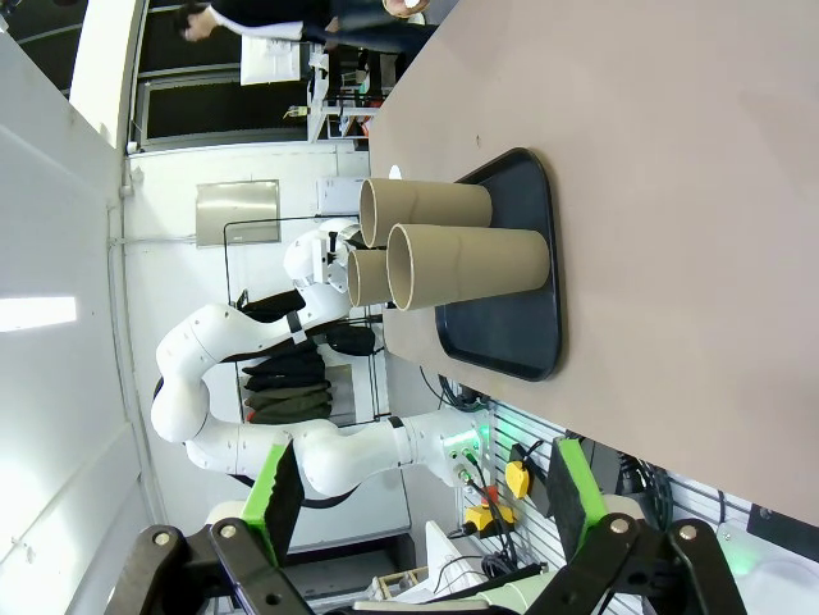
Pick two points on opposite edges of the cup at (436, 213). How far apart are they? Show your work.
True span ≈ 17.1 cm
Edge pixels: (360, 213), (492, 213)
Apparent span = 492 - 360 = 132 px
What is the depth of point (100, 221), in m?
3.067
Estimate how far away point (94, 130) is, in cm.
282.0
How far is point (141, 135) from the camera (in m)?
3.557
